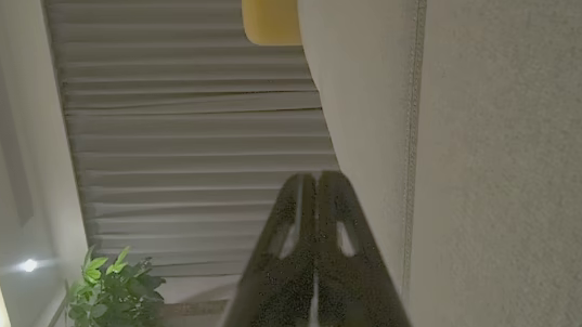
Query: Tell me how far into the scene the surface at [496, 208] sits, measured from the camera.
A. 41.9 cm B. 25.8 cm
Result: B.
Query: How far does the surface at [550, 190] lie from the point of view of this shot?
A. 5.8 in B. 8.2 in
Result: B.
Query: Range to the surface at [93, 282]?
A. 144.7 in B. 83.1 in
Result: A.
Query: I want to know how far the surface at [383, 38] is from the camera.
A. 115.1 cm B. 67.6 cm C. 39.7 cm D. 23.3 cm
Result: B.
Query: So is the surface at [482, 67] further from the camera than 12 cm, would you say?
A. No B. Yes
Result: B.
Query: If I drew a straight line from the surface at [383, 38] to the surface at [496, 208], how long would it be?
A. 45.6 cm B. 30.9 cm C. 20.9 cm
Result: A.
